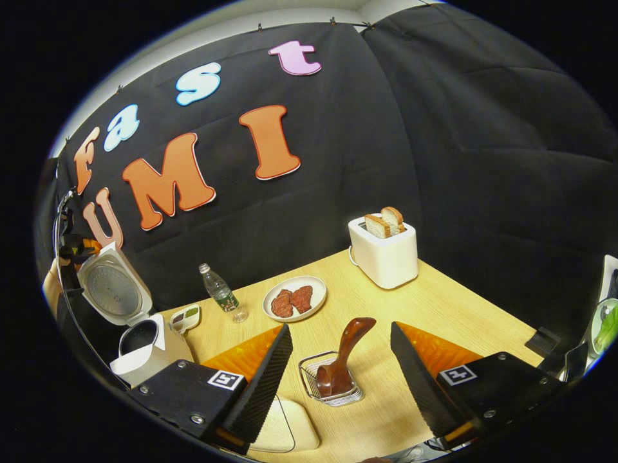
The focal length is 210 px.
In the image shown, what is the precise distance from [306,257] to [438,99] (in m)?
0.88

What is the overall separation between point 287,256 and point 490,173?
0.81 m

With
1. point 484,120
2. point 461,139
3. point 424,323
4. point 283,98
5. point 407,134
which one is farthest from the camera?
point 407,134

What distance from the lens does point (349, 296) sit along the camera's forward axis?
51.8 centimetres

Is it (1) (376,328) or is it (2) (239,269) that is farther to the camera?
(2) (239,269)

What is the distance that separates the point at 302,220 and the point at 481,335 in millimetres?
683

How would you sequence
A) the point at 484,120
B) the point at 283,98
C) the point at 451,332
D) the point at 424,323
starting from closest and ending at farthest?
the point at 451,332 → the point at 424,323 → the point at 484,120 → the point at 283,98

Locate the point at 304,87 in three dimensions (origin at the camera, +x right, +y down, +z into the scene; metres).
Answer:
(-0.043, -0.607, 0.587)

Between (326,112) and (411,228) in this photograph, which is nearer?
(411,228)

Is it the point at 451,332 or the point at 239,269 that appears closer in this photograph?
the point at 451,332

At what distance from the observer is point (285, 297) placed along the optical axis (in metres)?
0.59

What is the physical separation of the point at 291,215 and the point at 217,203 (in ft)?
0.90

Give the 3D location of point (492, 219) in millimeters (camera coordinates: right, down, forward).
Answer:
(610, -52, 487)

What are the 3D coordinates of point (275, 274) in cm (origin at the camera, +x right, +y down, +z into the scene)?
(-13.8, 19.6, 81.7)

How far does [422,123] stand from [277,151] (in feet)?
1.86

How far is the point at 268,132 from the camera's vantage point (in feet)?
2.08

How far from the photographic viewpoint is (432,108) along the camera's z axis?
53.2 centimetres

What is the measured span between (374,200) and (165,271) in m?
0.95

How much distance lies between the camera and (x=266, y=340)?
11.6cm

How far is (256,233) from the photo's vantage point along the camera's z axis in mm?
746

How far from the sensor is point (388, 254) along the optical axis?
1.422 feet

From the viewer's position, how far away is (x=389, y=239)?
0.43 m

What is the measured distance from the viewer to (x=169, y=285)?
736mm
